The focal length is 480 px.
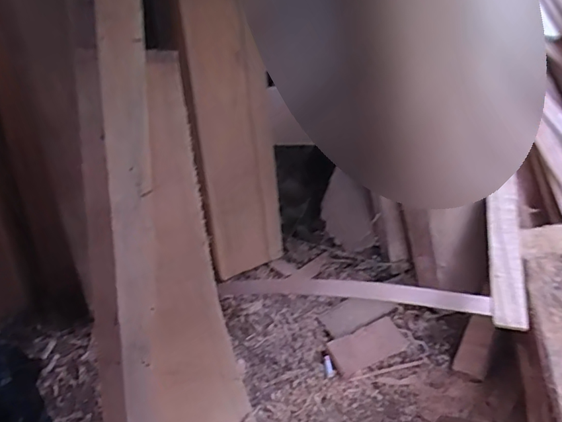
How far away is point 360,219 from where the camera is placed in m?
0.862

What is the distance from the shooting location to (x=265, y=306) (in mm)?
777

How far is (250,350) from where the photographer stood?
2.373ft

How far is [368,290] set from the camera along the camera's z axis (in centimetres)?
61.2

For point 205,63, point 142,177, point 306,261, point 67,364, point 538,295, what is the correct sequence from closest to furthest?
1. point 142,177
2. point 538,295
3. point 205,63
4. point 67,364
5. point 306,261

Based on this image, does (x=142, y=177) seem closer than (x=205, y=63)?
Yes

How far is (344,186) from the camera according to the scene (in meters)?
0.862

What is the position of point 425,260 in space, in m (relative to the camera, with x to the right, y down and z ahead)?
(0.219, 0.075, 0.734)

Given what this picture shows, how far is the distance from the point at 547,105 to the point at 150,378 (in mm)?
606

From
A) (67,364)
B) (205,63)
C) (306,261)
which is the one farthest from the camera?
(306,261)

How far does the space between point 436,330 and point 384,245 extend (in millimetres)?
157

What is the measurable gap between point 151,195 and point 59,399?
361mm

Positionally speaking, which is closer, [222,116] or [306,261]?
[222,116]

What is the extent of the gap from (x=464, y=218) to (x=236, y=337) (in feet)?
1.250

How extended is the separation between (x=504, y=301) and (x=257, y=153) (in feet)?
1.349

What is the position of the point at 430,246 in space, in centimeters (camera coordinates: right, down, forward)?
(22.2, 5.2, 71.8)

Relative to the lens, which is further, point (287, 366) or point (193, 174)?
point (287, 366)

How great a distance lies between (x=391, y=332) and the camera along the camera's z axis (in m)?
0.740

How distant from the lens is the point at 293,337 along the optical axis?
73.4 centimetres

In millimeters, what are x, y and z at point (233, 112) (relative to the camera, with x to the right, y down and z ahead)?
(-69, -142, 703)

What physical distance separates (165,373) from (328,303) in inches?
11.78

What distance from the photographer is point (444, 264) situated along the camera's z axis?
72.0 centimetres

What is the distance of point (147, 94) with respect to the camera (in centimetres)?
47.1
